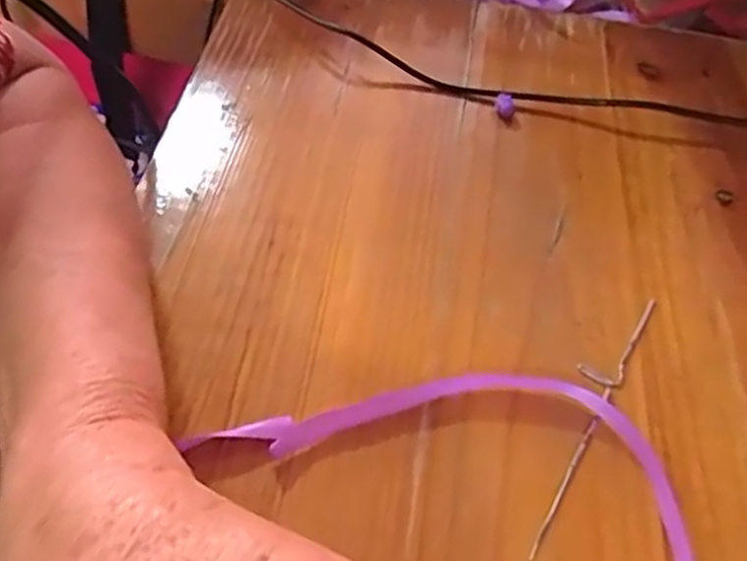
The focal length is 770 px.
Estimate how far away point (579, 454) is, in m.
0.284
